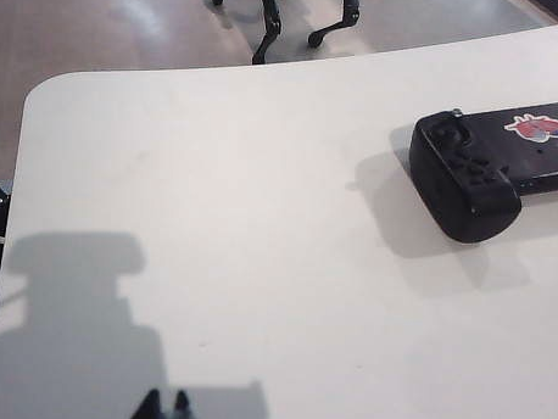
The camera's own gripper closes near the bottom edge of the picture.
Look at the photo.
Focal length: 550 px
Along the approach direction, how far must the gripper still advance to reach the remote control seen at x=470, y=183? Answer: 26.0 cm.
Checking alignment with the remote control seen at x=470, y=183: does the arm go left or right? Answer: Right.
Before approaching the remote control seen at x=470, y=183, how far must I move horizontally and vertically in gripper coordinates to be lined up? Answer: 17.3 cm to the right, 9.4 cm down.
